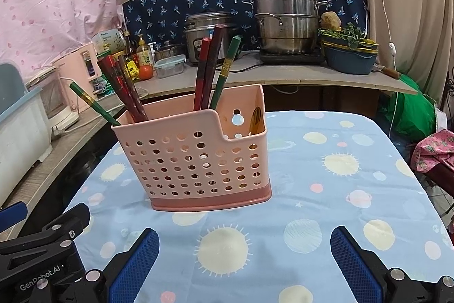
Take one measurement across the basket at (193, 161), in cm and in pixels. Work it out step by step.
Physical span: about 15.8 cm
Edge pixels: (185, 95), (204, 210)
Span in the image = sqrt((204 - 185)^2 + (210 - 95)^2) = 117 px
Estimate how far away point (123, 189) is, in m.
0.35
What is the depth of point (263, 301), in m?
0.19
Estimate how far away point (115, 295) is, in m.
0.06
